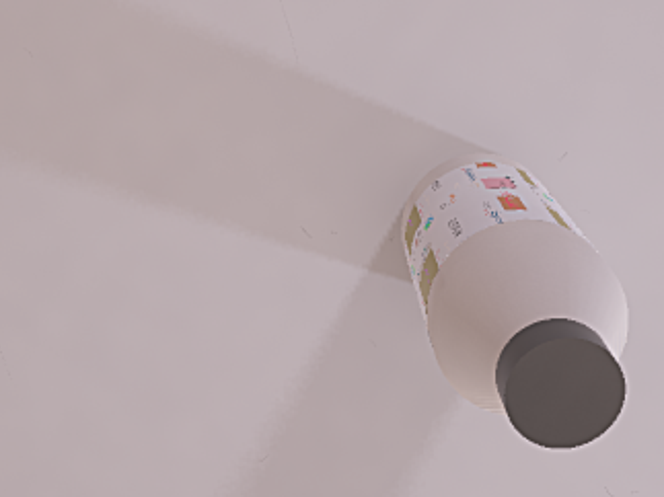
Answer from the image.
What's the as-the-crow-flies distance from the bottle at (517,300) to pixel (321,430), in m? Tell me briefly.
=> roughly 0.161 meters
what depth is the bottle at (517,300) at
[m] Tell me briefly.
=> About 0.291 meters from the camera.
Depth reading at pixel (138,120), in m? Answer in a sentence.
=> It's roughly 0.394 meters from the lens.
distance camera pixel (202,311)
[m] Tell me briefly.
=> Somewhere near 0.416 meters.
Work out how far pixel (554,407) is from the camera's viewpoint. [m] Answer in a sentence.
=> The camera is 0.274 meters from pixel (554,407).
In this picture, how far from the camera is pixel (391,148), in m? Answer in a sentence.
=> I'd estimate 0.399 meters.
